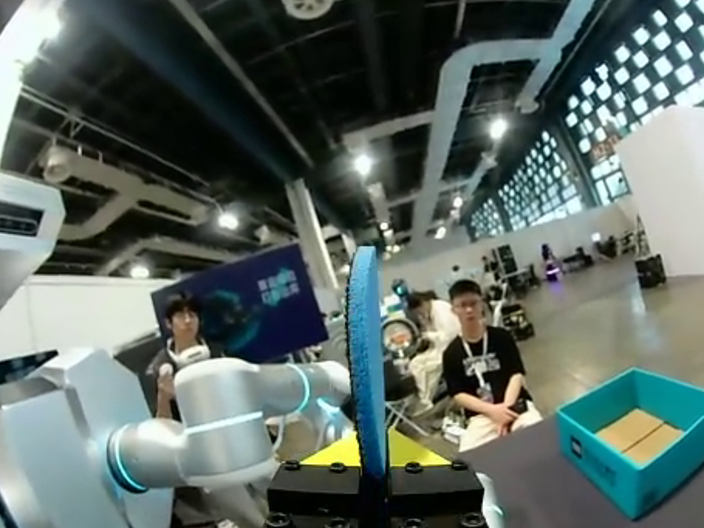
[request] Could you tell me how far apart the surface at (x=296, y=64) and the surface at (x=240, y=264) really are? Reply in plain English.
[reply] roughly 11.8 feet
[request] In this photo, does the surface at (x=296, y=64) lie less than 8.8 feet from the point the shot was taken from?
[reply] Nope.
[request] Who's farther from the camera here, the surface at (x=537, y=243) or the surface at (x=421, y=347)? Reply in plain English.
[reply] The surface at (x=537, y=243) is the more distant one.
